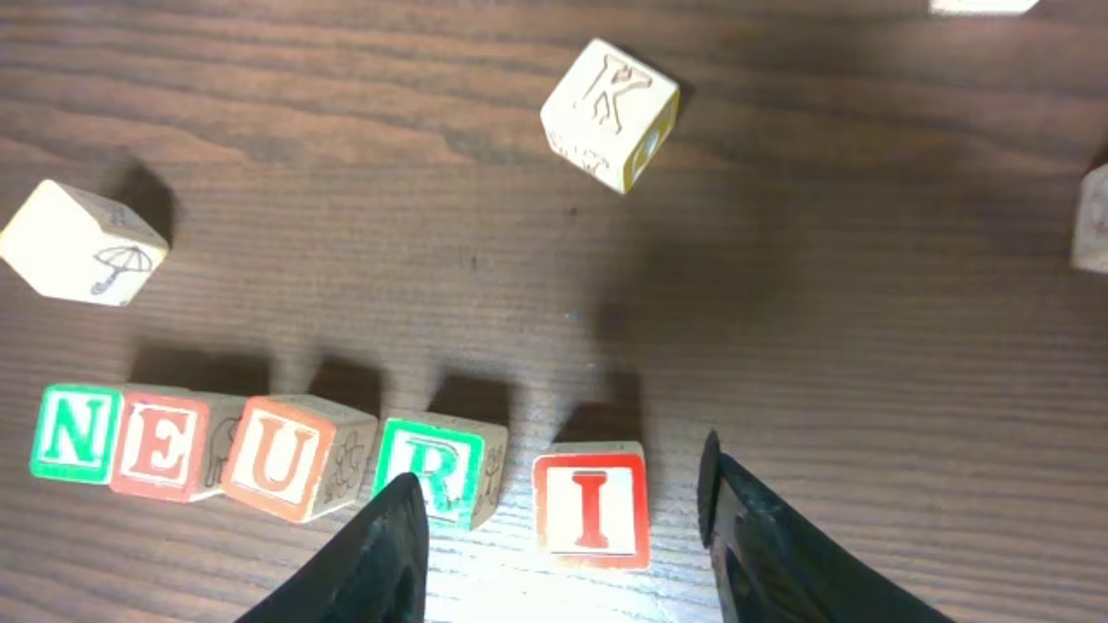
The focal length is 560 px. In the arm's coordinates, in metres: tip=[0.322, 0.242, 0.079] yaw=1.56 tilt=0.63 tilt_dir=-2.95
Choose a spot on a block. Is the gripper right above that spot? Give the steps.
Block: pixel (610, 109)
Spot straight below the gripper: (581, 479)
Error right in the picture ≈ 0.010 m
Error up in the picture ≈ 0.104 m
Picture right, in the arm's axes = (cos(yaw), sin(yaw)) = (cos(1.56), sin(1.56)) = (0.011, 1.000)
Picture up, in the arm's axes = (-sin(yaw), cos(yaw)) = (-1.000, 0.011)
Move = error right × picture right + error up × picture up = 0.010 × (0.011, 1.000) + 0.104 × (-1.000, 0.011) = (-0.104, 0.011) m
New position = tip + move = (0.322, 0.242) + (-0.104, 0.011) = (0.218, 0.253) m
Distance to move = √((-0.104)² + 0.011²) = 0.105 m
Lined up (within 0.02 m)? 0.105 ≥ 0.02, so no
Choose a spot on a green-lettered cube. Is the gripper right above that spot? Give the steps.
Green-lettered cube: pixel (78, 414)
Spot straight below the gripper: (581, 479)
Error right in the picture ≈ -0.159 m
Error up in the picture ≈ 0.015 m
Picture right, in the arm's axes = (cos(yaw), sin(yaw)) = (cos(1.56), sin(1.56)) = (0.011, 1.000)
Picture up, in the arm's axes = (-sin(yaw), cos(yaw)) = (-1.000, 0.011)
Move = error right × picture right + error up × picture up = -0.159 × (0.011, 1.000) + 0.015 × (-1.000, 0.011) = (-0.017, -0.159) m
New position = tip + move = (0.322, 0.242) + (-0.017, -0.159) = (0.305, 0.083) m
Distance to move = √((-0.017)² + (-0.159)²) = 0.160 m
Lined up (within 0.02 m)? 0.160 ≥ 0.02, so no
